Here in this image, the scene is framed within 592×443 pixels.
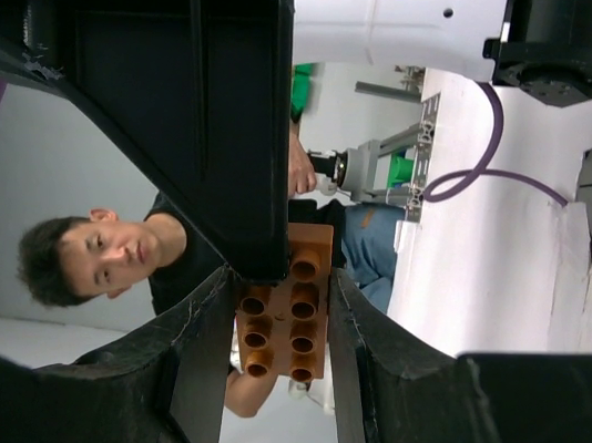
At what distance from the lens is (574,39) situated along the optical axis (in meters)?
0.28

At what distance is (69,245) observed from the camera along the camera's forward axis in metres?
0.94

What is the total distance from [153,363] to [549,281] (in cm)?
47.2

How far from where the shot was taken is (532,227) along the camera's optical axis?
19.09 inches

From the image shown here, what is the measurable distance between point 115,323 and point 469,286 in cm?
225.4

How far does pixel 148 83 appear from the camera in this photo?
110mm

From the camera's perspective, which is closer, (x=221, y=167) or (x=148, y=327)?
(x=148, y=327)

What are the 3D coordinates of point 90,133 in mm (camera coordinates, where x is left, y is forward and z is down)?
(1118, 2357, -479)

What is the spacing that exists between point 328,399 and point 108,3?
1118 millimetres

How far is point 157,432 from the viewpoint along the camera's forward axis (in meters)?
0.07

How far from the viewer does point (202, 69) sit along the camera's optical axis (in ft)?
0.35

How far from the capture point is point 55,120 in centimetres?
234.9

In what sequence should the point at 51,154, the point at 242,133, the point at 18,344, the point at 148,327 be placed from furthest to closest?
the point at 51,154
the point at 18,344
the point at 242,133
the point at 148,327

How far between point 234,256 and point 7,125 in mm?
2765

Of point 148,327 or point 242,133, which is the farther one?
point 242,133

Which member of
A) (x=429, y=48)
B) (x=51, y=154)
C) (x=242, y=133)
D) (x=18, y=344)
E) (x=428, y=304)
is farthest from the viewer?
(x=51, y=154)

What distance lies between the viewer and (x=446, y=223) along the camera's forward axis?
696mm

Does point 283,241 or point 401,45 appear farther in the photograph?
point 401,45

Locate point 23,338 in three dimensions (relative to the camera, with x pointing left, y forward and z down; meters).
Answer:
(1.391, 2.207, 0.597)

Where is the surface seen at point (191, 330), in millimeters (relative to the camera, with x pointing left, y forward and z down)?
(22, 90, 23)

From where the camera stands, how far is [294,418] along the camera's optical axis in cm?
182.9

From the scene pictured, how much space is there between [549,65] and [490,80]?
0.145ft

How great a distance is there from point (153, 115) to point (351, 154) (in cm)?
98.8
